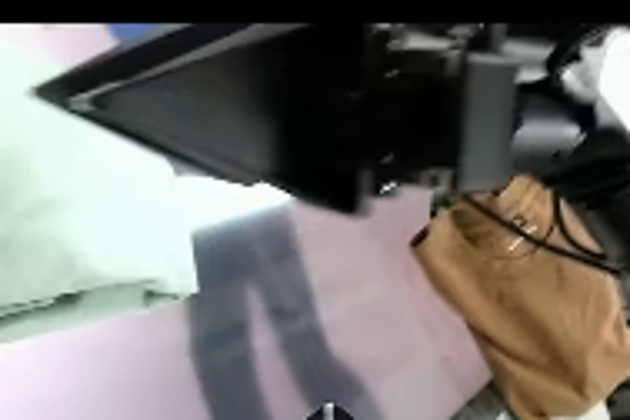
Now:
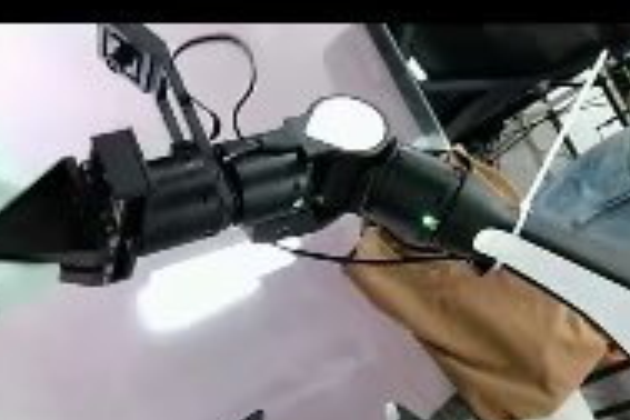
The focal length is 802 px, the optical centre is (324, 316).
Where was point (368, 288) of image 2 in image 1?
[432, 270]
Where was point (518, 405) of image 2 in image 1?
[551, 402]
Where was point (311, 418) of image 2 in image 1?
[367, 399]
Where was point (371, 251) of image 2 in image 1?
[442, 235]
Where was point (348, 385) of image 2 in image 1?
[402, 367]
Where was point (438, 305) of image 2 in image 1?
[495, 296]
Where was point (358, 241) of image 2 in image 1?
[428, 222]
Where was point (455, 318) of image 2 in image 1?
[508, 311]
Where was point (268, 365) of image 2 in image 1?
[335, 342]
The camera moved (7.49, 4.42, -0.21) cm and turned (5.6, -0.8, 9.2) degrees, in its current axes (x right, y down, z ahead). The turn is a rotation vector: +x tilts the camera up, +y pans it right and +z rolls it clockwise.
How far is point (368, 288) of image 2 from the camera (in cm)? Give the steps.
Same point in image 1: (432, 270)
Lens distortion: small
Corrected for the turn = (432, 270) rotated by (-5.6, 0.8, -9.2) degrees = (441, 331)
Parallax in x = 441 - 368 = 73 px
Pixels from centre = 441 - 324 = 117 px
Depth = (focal length * move right - pixels from centre * move ahead) / parallax = (802 * 7.49 - 117 * (-0.21)) / 73 = (6006.98 - (-24.57)) / 73 = 6031.55 / 73 = 82.6 cm
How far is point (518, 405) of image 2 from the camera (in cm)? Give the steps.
Same point in image 1: (551, 402)
Lens distortion: small
Corrected for the turn = (551, 402) rotated by (-5.6, 0.8, -9.2) degrees = (584, 443)
Parallax in x = 584 - 518 = 66 px
Pixels from centre = 584 - 324 = 260 px
Depth = (focal length * move right - pixels from centre * move ahead) / parallax = (802 * 7.49 - 260 * (-0.21)) / 66 = (6006.98 - (-54.6)) / 66 = 6061.58 / 66 = 91.8 cm
